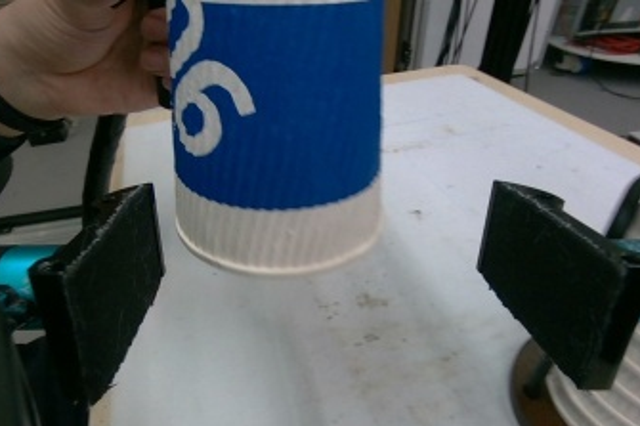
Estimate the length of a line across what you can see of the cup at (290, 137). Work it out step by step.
True span ≈ 6.1 cm
Edges: (174, 137), (379, 137)
Span in the image = 379 − 174 = 205 px
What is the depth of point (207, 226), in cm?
12.6
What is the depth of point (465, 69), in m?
0.676
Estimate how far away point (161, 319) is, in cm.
28.7
